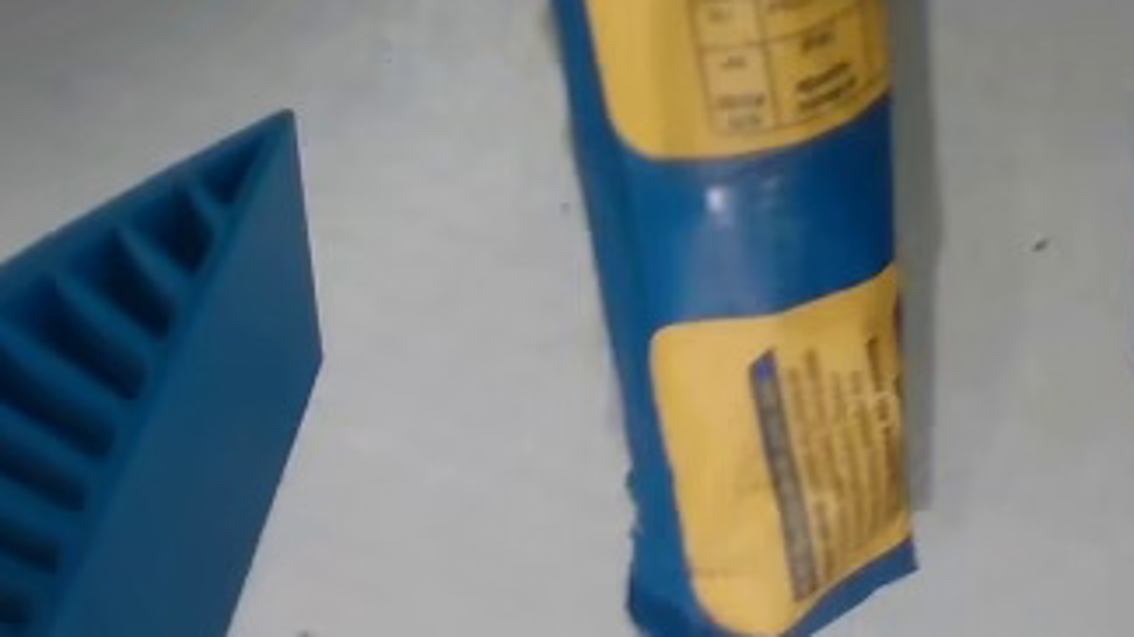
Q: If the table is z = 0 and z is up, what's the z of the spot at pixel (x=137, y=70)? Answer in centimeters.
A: Approx. 0.0 cm
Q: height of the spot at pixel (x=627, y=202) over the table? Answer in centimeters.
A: Approx. 2.3 cm
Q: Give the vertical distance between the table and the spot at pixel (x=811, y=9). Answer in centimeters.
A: Approx. 2.8 cm
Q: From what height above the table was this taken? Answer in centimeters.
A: Approx. 24.5 cm
